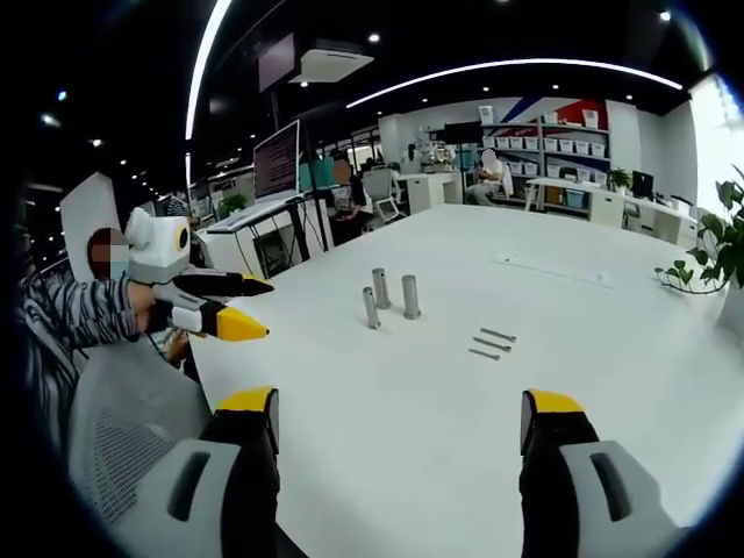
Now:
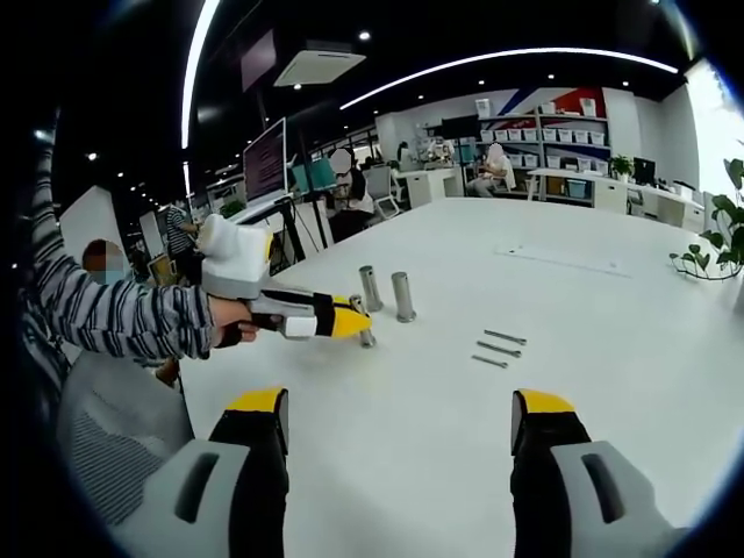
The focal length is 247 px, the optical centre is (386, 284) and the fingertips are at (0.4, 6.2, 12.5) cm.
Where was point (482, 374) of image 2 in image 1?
[477, 366]
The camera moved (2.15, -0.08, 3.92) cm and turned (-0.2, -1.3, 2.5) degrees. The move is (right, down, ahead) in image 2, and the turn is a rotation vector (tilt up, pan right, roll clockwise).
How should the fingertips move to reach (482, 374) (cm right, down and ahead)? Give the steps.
Same point in image 1: (477, 366)
Lens distortion: too large to triangulate
Depth ≈ 21.7 cm
Right of the camera ≈ 9.3 cm
Down from the camera ≈ 8.8 cm
From the fingertips = (right, down, depth) - fingertips = (9.3, 8.8, 21.7) - (0.4, 6.2, 12.5) = (8.9, 2.6, 9.2) cm
If I closed now, would that point be between the fingertips? no
